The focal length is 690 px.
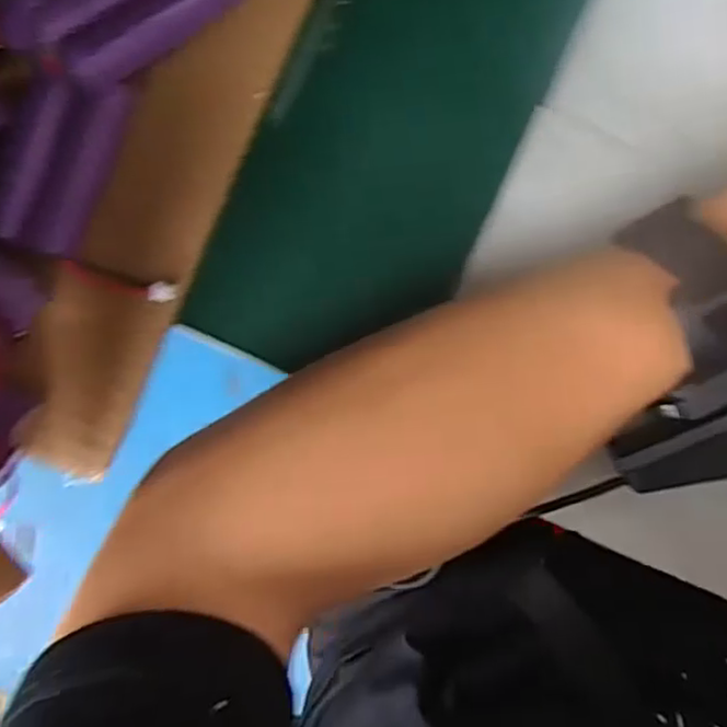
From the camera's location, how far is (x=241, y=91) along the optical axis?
0.843 feet

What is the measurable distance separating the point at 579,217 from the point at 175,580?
0.171 metres

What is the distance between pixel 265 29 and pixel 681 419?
8.24 inches

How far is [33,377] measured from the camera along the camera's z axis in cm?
26.5

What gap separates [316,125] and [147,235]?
76 mm

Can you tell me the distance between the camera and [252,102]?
258 mm

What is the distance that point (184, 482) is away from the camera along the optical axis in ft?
0.792

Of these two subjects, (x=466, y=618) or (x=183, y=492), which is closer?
(x=183, y=492)

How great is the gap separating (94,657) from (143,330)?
114 millimetres

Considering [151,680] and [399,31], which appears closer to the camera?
[151,680]

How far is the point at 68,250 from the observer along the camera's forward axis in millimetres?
255

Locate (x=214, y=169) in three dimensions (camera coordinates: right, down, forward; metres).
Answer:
(-0.056, -0.076, 0.260)

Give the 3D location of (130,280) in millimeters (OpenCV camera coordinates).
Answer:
(-86, -33, 265)

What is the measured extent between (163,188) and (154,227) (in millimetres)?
15

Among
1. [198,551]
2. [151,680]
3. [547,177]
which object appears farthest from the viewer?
[547,177]

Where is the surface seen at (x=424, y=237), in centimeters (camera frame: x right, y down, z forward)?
(2.4, -5.1, 26.3)

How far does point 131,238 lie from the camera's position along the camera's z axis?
0.261 m

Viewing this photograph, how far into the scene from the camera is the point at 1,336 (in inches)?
10.05

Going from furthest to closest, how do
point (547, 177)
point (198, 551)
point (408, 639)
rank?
point (408, 639)
point (547, 177)
point (198, 551)

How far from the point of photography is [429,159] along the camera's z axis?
0.265m

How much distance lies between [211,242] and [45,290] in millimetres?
61

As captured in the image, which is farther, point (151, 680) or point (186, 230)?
point (186, 230)

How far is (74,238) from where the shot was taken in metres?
0.255
